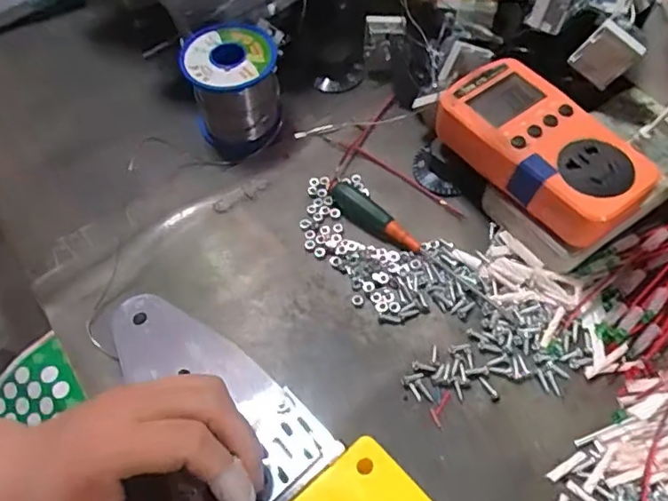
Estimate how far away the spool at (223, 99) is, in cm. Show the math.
Edges: (229, 22), (229, 160)
True size: about 10.1 cm
Size in pixels = 160 - 22 = 138 px
Focal length: about 560 px
Depth = focal length * true size / size in pixels = 560 * 10.1 / 138 = 41.0 cm
